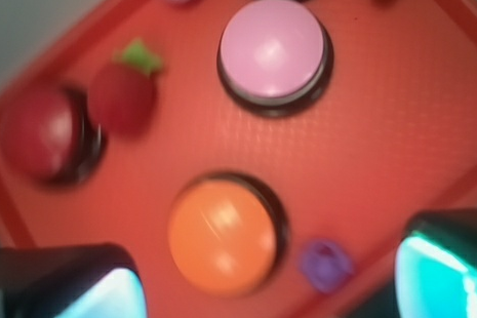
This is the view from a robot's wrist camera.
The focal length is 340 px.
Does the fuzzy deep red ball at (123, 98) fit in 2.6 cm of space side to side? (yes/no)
no
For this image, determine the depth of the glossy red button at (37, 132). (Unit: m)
approximately 0.248 m
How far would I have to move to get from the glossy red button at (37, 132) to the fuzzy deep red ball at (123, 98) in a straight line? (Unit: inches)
approximately 3.0 in
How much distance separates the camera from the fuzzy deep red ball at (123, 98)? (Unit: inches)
approximately 9.5 in
